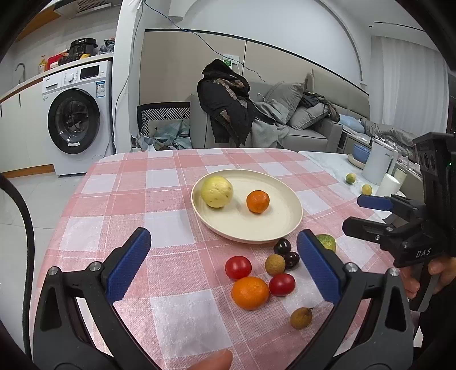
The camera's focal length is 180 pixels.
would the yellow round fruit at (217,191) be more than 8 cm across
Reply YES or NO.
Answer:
NO
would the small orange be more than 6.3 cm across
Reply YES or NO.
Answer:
NO
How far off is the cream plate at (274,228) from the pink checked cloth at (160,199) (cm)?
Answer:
20.5
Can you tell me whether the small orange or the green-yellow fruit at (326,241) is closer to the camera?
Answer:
green-yellow fruit
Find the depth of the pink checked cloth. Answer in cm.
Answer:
30.3
